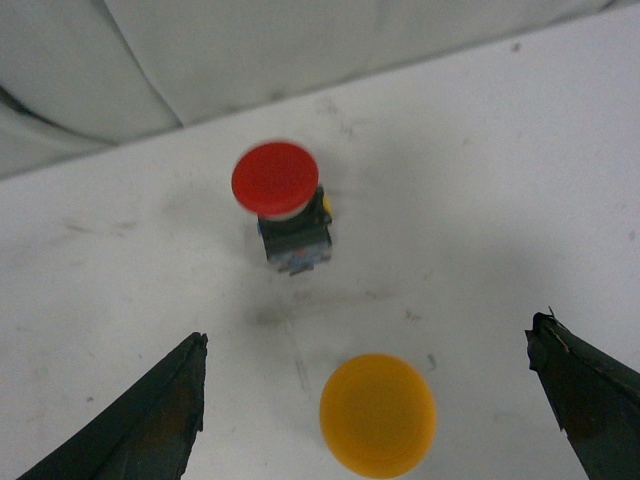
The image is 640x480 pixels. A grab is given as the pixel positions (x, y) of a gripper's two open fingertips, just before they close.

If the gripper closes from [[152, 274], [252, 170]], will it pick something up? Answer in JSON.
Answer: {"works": false, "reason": "slips"}

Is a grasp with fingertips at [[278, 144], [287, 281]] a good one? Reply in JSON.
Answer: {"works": true}

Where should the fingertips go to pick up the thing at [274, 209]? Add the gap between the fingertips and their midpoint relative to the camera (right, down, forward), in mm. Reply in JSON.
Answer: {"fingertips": [[227, 226], [342, 188]], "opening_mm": 60, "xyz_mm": [-18, -19, 197]}

